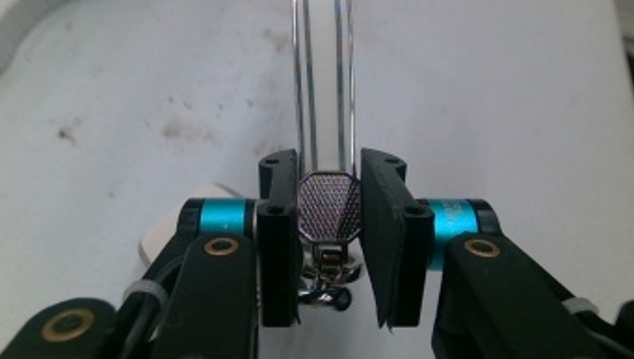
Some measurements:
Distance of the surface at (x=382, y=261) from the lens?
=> I'd say 9cm.
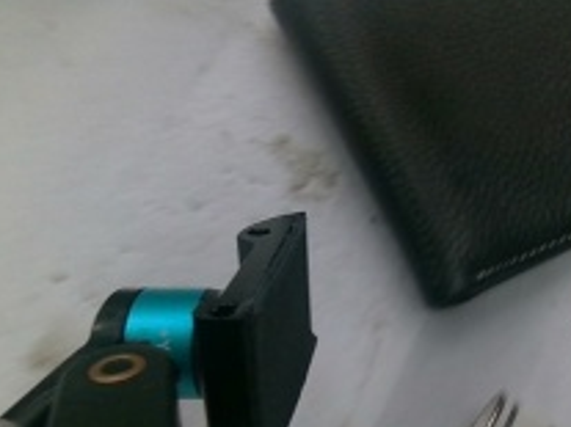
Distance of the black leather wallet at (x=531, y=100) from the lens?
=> I'd say 14cm.
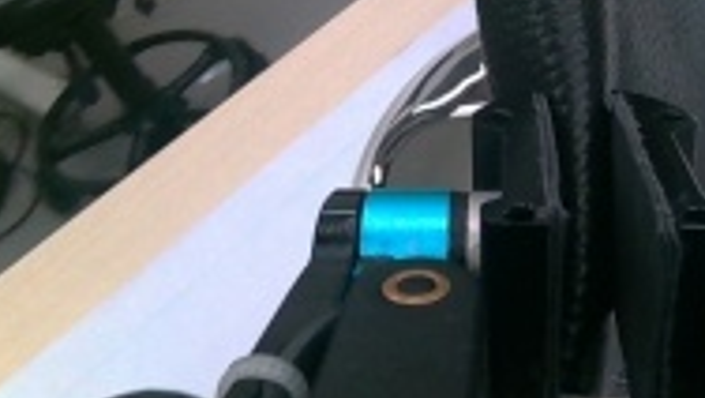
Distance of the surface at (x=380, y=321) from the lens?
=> I'd say 7cm.
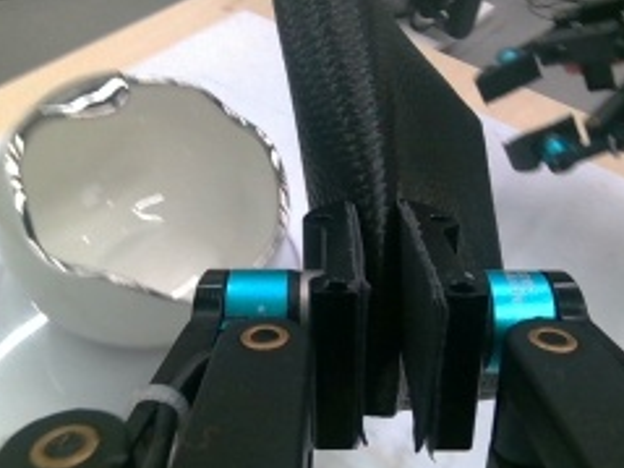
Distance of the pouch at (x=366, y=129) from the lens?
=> I'd say 12cm.
